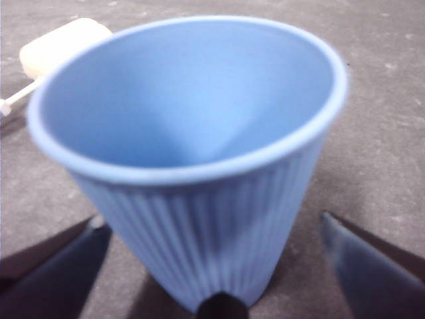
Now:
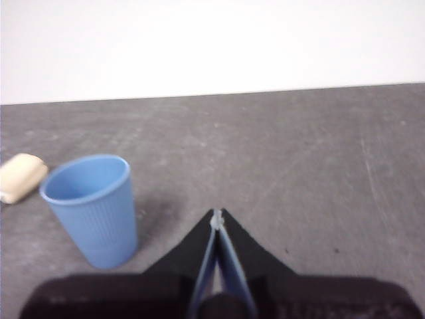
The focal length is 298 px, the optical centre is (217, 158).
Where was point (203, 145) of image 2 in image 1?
[391, 72]
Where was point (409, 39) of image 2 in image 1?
out of view
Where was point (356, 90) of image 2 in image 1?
out of view
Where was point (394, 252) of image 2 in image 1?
out of view
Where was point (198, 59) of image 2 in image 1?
out of view
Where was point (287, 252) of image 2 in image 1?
out of view
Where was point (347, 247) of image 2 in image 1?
out of view
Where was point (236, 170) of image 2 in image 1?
out of view
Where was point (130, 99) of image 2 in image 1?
out of view
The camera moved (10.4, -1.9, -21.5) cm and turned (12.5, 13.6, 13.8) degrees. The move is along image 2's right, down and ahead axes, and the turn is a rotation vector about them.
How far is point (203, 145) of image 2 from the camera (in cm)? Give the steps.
In image 1: (391, 72)
Lens distortion: small
With the camera's turn undone = (391, 72) rotated by (-12.5, -13.6, -13.8) degrees = (287, 118)
Shift in x = 287 - 203 = 84 px
Pixels from centre = 287 - 217 = 70 px
Depth = (focal length * move right - pixels from centre * move ahead) / shift = (298 * 10.4 - 70 * (-21.5)) / 84 = (3099.2 - (-1505)) / 84 = 4604.2 / 84 = 54.8 cm
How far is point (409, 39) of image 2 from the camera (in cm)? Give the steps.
In image 1: out of view, so can't triangulate
Depth ~ 65.3 cm
